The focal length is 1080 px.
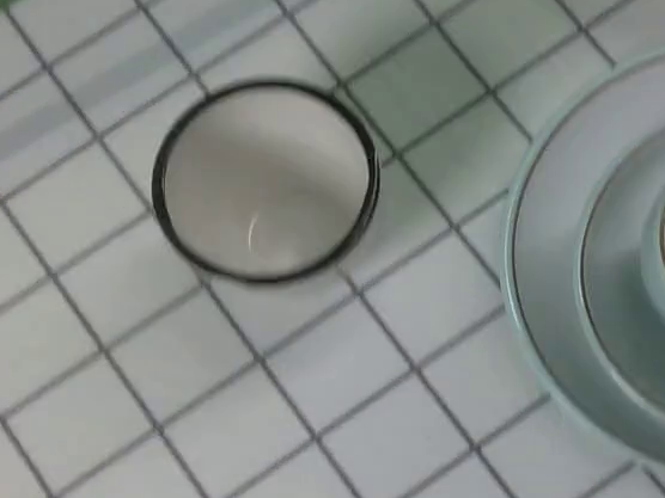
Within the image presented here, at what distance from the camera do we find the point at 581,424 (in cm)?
40.2

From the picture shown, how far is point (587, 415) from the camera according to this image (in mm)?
382

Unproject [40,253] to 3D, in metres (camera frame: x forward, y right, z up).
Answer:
(0.447, -0.116, -0.002)

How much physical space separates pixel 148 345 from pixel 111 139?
8.8 centimetres

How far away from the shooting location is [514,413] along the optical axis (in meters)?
0.407

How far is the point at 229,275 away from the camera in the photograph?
0.356 meters

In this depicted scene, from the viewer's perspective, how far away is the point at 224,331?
0.430 meters

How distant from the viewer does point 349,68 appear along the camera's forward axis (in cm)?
45.2

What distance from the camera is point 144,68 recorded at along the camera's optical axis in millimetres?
462

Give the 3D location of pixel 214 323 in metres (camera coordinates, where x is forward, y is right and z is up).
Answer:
(0.431, -0.046, -0.029)

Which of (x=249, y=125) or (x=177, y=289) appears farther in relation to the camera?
(x=177, y=289)

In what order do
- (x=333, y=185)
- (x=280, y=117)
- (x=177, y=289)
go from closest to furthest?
1. (x=280, y=117)
2. (x=333, y=185)
3. (x=177, y=289)

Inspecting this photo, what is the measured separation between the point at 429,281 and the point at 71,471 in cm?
15.6

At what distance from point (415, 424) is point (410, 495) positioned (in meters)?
0.027

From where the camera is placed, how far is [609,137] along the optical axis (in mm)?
415

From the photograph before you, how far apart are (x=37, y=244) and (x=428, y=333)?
162mm

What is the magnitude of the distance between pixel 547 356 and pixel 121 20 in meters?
0.228

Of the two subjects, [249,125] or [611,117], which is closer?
[249,125]

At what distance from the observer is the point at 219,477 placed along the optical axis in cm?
41.5

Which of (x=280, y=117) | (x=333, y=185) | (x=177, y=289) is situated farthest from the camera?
(x=177, y=289)

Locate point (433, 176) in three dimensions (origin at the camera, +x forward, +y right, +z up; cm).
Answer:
(43.6, 4.1, 3.0)

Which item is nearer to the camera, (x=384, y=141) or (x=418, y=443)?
(x=418, y=443)

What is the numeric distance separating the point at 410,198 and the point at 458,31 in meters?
0.075
